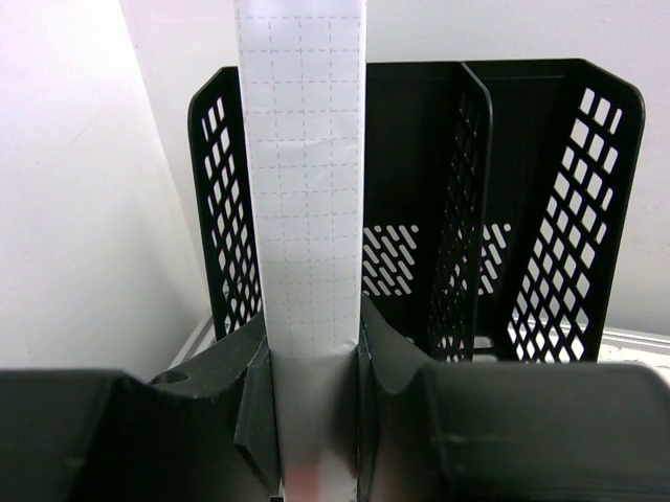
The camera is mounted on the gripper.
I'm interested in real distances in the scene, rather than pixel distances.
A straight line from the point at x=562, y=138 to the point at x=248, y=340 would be 28 cm long.
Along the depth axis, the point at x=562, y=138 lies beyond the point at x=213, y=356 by 19 cm.
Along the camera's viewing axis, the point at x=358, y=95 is 7 cm out.
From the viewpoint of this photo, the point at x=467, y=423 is 3 cm away.
